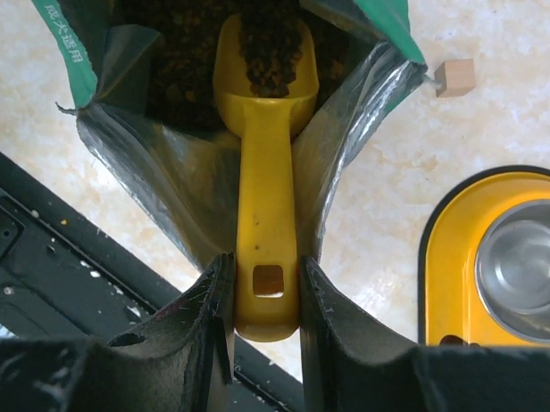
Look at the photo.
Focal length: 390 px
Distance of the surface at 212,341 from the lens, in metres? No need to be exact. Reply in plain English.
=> From the viewpoint of this photo, the surface at 212,341 is 0.08m away.
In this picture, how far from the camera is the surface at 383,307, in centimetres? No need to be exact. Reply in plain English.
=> From the viewpoint of this photo, the surface at 383,307 is 42cm away.
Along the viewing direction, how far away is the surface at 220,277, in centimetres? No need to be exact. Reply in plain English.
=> In camera coordinates, the surface at 220,277 has a depth of 11cm.
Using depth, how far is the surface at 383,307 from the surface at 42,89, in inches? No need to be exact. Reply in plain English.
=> The estimated distance from the surface at 42,89 to the surface at 383,307 is 18in.
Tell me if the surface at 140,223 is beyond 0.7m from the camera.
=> No
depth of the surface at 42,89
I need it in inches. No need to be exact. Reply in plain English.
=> The distance from the camera to the surface at 42,89 is 18in.
